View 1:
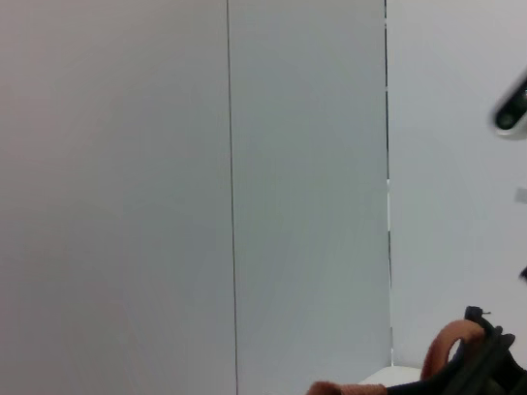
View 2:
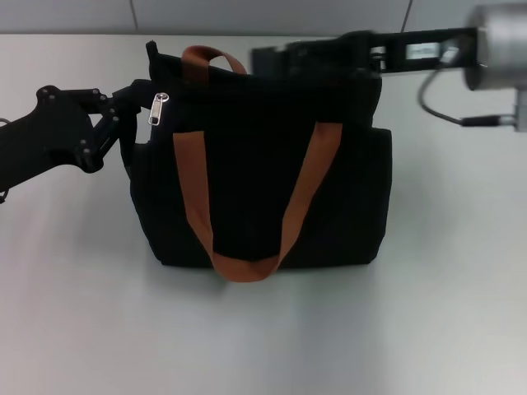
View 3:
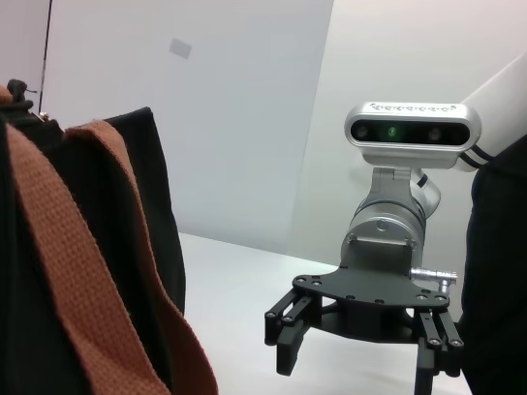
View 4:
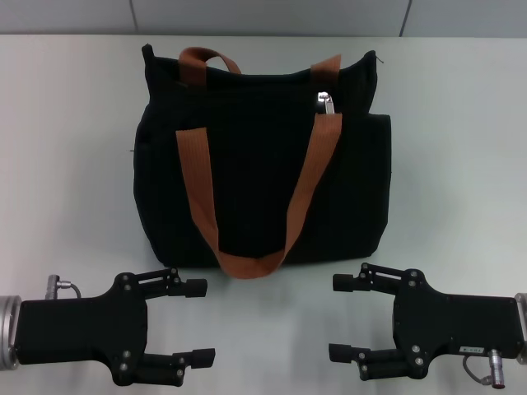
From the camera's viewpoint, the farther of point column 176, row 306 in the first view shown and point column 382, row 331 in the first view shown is point column 382, row 331 in the first view shown.
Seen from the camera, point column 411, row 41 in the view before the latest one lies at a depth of 179.9 cm.
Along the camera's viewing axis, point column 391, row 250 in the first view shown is 93.9 cm out.
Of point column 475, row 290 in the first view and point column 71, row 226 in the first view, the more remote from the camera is point column 475, row 290 in the first view.
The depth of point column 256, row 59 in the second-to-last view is 84.8 cm.
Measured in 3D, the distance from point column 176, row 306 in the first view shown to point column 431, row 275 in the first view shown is 51.4 cm.
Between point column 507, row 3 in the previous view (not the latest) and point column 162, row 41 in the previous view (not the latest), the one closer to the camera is point column 162, row 41 in the previous view (not the latest).
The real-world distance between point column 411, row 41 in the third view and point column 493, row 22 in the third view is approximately 23.5 cm.
